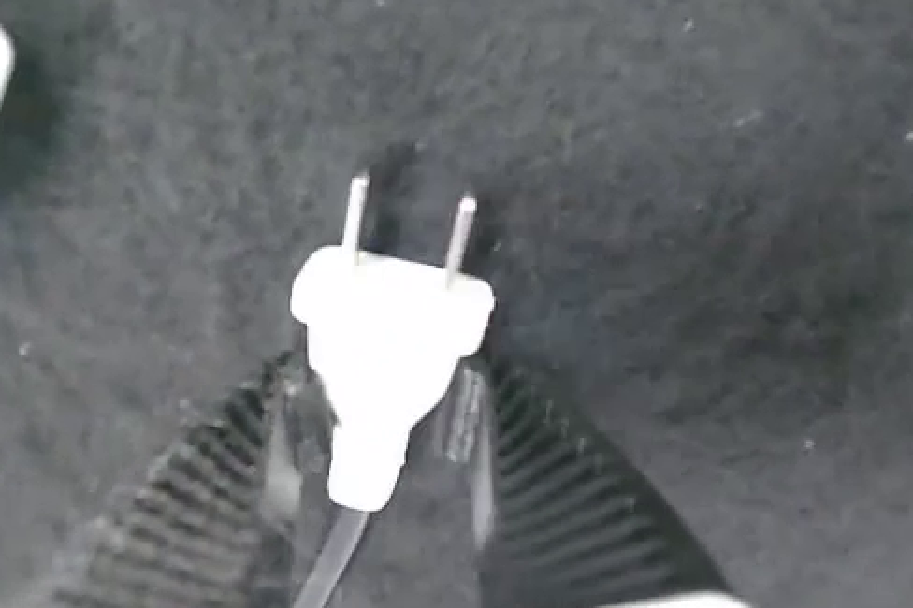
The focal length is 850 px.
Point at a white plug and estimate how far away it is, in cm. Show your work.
Pixel: (393, 322)
Edge pixels: (294, 285), (452, 378)
Size in the image = √((452 - 294)² + (378 - 285)²) = 183 px
Physical size ≈ 2.4 cm
Depth = focal length · physical size / size in the image = 850 · 2.4 / 183 = 11.1 cm
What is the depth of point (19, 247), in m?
0.11
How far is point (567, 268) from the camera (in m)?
0.11
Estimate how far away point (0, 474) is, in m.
0.13
